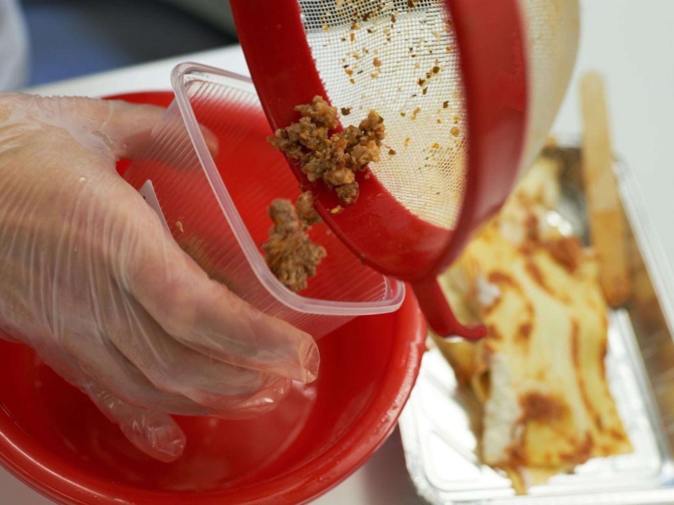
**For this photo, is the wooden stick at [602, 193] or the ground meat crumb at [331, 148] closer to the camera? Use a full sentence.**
Of the wooden stick at [602, 193] and the ground meat crumb at [331, 148], the one in front from the camera's view is the ground meat crumb.

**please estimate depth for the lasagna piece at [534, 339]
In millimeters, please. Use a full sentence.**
From where the picture was taken, the lasagna piece at [534, 339] is about 417 millimeters away.

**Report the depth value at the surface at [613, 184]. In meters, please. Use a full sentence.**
The distance between the lens and the surface at [613, 184] is 0.455 meters.

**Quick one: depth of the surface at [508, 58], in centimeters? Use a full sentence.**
Relative to the camera, the surface at [508, 58] sits at a depth of 25.9 centimeters.

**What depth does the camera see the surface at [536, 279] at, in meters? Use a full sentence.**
The camera sees the surface at [536, 279] at a depth of 0.438 meters.

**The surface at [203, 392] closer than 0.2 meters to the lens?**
no

